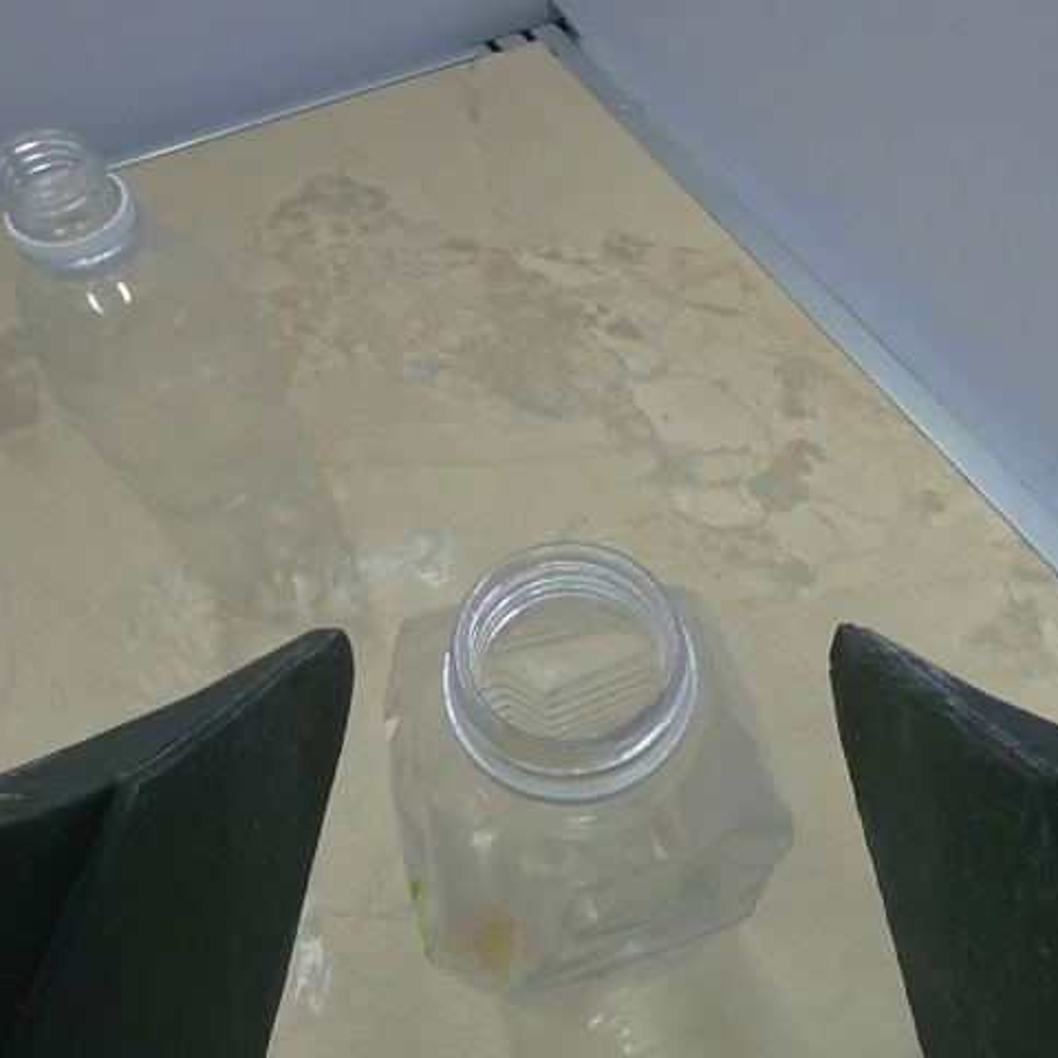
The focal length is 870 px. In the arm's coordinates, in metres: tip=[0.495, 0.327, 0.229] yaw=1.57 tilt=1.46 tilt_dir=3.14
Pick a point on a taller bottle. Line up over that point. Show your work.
Taller bottle: pixel (150, 347)
Going straight down, the gripper lands at: (582, 898)
Offset right in the picture ≈ -0.128 m
Offset up in the picture ≈ 0.119 m
Picture right, in the arm's axes = (cos(yaw), sin(yaw)) = (cos(1.57), sin(1.57)) = (0.001, 1.000)
Picture up, in the arm's axes = (-sin(yaw), cos(yaw)) = (-1.000, 0.001)
Move = offset right * picture right + offset up * picture up = -0.128 * (0.001, 1.000) + 0.119 * (-1.000, 0.001) = (-0.119, -0.128) m
New position = tip + move = (0.495, 0.327) + (-0.119, -0.128) = (0.376, 0.199) m
Distance to move = sqrt((-0.119)^2 + (-0.128)^2) = 0.175 m
Lined up to begin with (within 0.02 m)? 0.175 >= 0.02, so no
